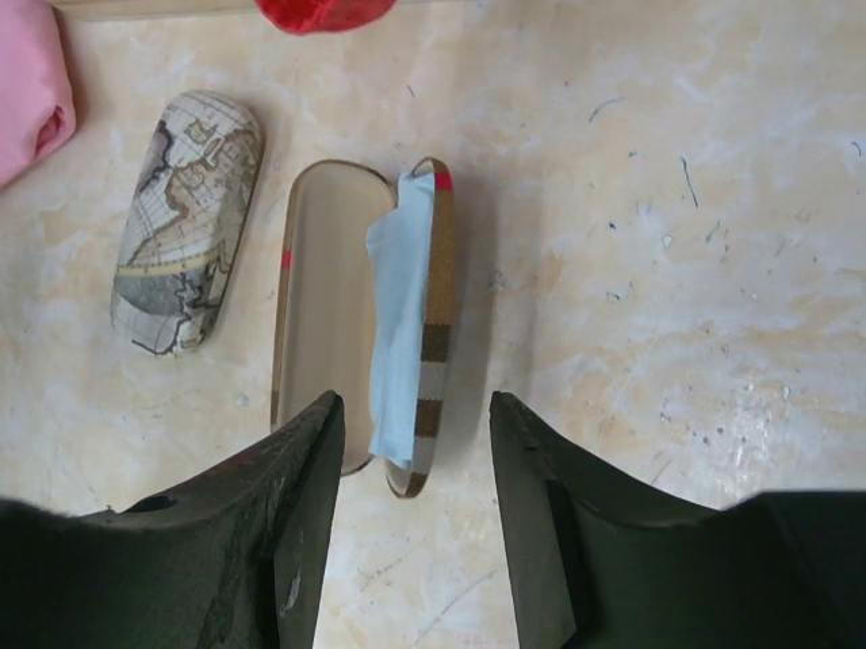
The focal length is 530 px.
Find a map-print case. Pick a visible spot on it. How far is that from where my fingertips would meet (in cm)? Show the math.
Where the fingertips would meet: pixel (419, 401), depth ≈ 14.9 cm
Map-print case: pixel (196, 181), depth ≈ 29.3 cm
Ahead = object depth - fingertip depth = 29.3 - 14.9 = 14.4 cm
Right of the fingertips ≈ -12.8 cm
Down from the fingertips ≈ -10.2 cm
Total distance = √(ahead² + right² + down²) = √(14.4² + (-12.8)² + (-10.2)²) = 21.8 cm
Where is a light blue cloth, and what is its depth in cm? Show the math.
Pixel: (398, 237)
Opposite edges: (381, 454), (403, 175)
Apparent size = √((403 - 381)² + (454 - 175)²) = 280 px
Actual size ≈ 13.6 cm
Depth = focal length · actual size / apparent size = 530 · 13.6 / 280 = 25.7 cm
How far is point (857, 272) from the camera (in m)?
0.22
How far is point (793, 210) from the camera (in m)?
0.23
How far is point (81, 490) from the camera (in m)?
0.37
